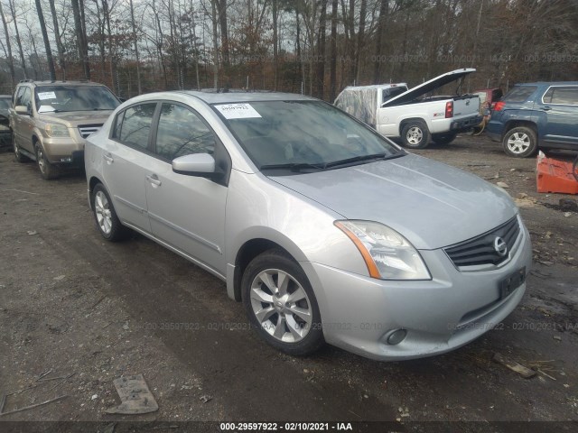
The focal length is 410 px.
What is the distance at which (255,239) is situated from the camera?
2.66 m

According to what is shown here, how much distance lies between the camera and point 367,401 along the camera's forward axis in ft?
7.57

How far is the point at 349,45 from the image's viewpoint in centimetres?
2366

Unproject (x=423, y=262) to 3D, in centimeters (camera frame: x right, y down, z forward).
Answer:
(71, 24, 215)

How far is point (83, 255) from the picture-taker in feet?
14.5

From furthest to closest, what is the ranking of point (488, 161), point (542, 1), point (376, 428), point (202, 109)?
point (542, 1)
point (488, 161)
point (202, 109)
point (376, 428)

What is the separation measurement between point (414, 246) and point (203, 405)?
4.83ft

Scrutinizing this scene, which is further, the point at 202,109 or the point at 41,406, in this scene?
the point at 202,109

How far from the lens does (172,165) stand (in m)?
3.13

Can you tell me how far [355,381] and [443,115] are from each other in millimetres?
10021

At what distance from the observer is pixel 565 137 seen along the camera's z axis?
8.86 m

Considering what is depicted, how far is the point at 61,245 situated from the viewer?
473cm

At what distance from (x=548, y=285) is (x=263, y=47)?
2563 centimetres

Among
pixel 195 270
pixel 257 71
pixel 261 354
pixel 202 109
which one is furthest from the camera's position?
pixel 257 71

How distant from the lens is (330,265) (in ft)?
7.32

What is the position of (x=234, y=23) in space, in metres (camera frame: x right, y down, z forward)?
(-3.37, -11.88, 25.11)

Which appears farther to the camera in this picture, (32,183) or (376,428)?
(32,183)

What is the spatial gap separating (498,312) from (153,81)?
1044 inches

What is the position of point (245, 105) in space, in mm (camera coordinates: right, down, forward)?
(-357, -901, 3320)

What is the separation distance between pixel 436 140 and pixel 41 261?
10.7 meters

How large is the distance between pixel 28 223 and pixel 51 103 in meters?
3.78

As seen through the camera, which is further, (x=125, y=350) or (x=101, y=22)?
(x=101, y=22)

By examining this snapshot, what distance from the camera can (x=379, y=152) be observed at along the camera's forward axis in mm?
3488
